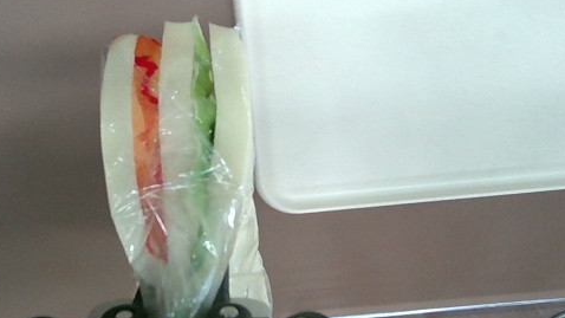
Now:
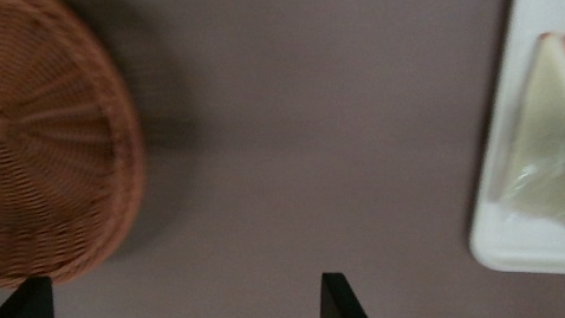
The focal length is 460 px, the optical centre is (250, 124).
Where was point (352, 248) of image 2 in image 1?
hidden
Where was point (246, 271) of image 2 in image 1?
[40, 252]
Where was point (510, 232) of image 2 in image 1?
[300, 173]
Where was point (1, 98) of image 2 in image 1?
out of view
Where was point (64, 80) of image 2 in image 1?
out of view
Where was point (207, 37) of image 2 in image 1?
out of view
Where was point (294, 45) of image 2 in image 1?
out of view
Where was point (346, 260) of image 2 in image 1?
hidden
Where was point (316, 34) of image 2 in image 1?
out of view
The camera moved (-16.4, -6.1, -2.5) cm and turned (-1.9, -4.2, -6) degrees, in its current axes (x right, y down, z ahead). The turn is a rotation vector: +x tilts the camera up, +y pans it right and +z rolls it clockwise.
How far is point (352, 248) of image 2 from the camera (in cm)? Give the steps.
Same point in image 1: hidden, so can't triangulate
Depth ≈ 42.7 cm
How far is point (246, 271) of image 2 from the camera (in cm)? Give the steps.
Same point in image 1: (40, 252)
Lens distortion: small
Without the rotation = (40, 252) rotated by (1.9, 4.2, 6) degrees = (70, 212)
Shift in x = 70 - 246 = -176 px
Pixels from centre = 70 - 250 = -180 px
Depth = (focal length * move right - pixels from centre * move ahead) / shift = (460 * (-16.4) - (-180) * (-2.5)) / (-176) = (-7544 - 450) / (-176) = -7994 / (-176) = 45.4 cm
